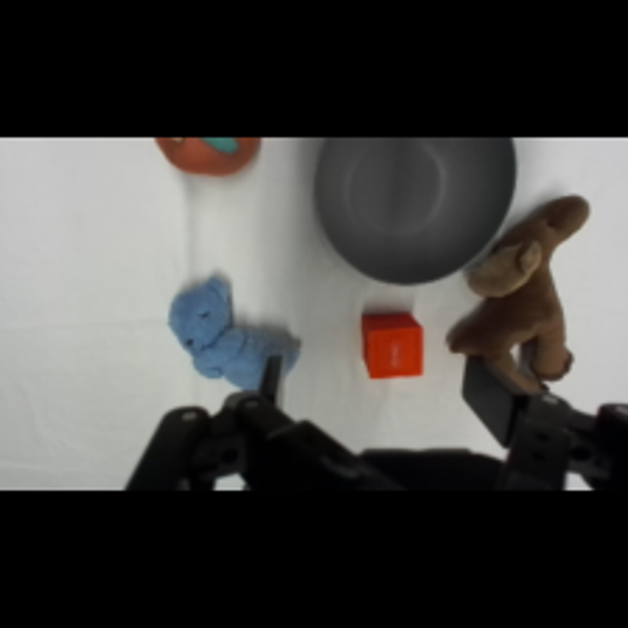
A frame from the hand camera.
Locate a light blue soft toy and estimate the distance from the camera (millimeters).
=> (222,332), 371 millimeters
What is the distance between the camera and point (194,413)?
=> approx. 103 millimeters
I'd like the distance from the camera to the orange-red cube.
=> approx. 359 millimeters
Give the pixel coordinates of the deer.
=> (522,301)
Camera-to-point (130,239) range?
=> approx. 377 millimeters
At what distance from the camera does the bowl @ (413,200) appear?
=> approx. 359 millimeters
